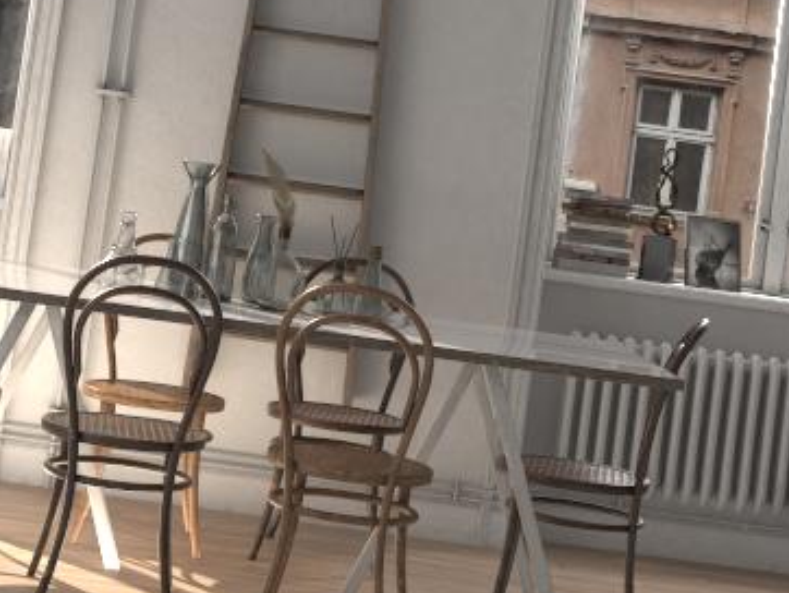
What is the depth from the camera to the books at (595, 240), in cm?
697.4
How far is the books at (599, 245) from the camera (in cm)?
697.2
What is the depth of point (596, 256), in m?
6.942
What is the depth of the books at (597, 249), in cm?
695.5
